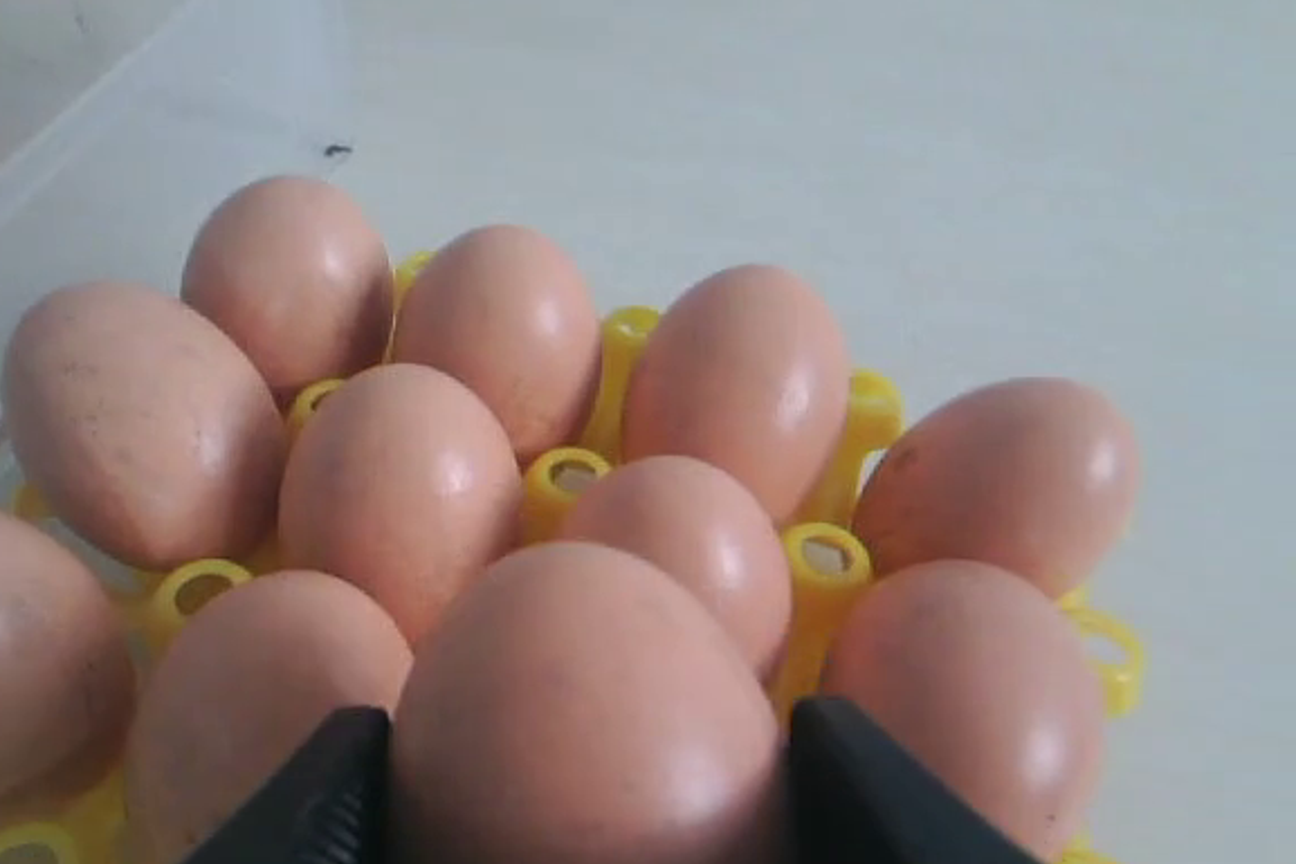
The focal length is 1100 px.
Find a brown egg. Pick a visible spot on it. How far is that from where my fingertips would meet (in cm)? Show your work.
Where the fingertips would meet: pixel (588, 787), depth ≈ 12.0 cm
Brown egg: pixel (589, 806), depth ≈ 9.4 cm
Ahead = object depth - fingertip depth = 9.4 - 12.0 = -2.6 cm
Right of the fingertips ≈ 0.0 cm
Down from the fingertips ≈ -0.6 cm
Total distance = sqrt(ahead^2 + right^2 + down^2) = sqrt((-2.6)^2 + 0.0^2 + (-0.6)^2) = 2.7 cm
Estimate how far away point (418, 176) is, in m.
0.33
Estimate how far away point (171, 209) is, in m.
0.26
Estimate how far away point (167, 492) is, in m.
0.18
